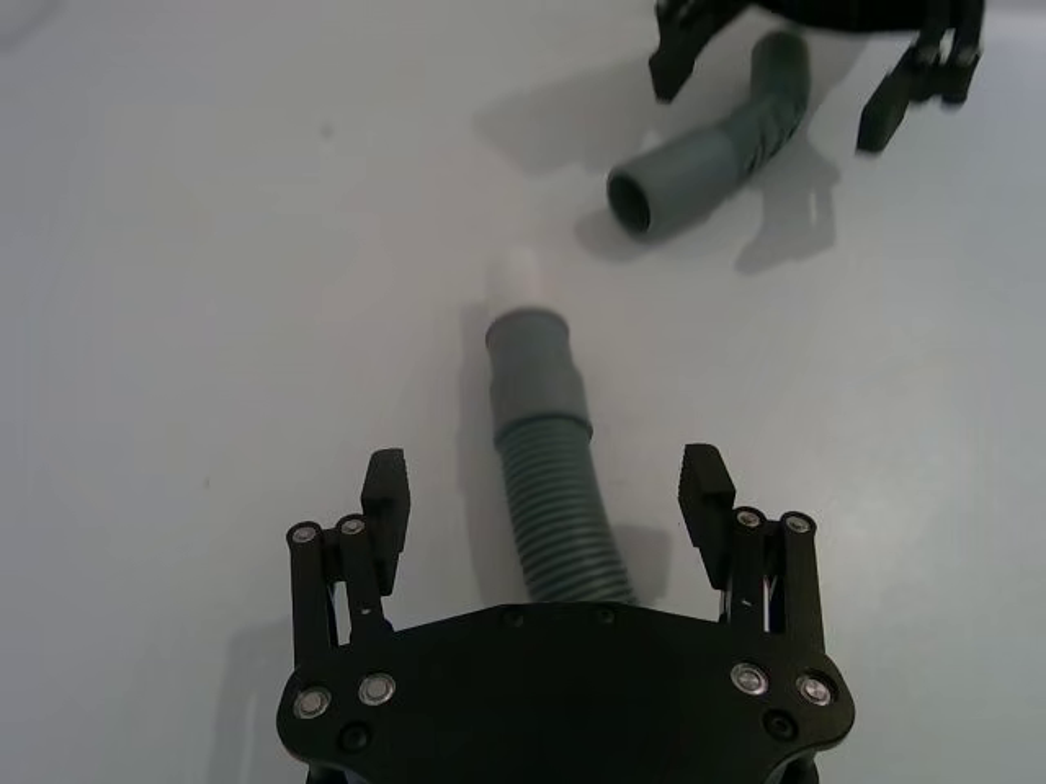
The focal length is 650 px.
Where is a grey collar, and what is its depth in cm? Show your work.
Position in the image: (531, 351)
Edges: (490, 379), (577, 373)
Size in the image = √((577 − 490)² + (379 − 373)²) = 87 px
True size ≈ 2.6 cm
Depth = focal length × true size / size in the image = 650 × 2.6 / 87 = 19.4 cm
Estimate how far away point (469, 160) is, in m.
0.271
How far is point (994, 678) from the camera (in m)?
0.174
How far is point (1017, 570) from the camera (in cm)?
18.9
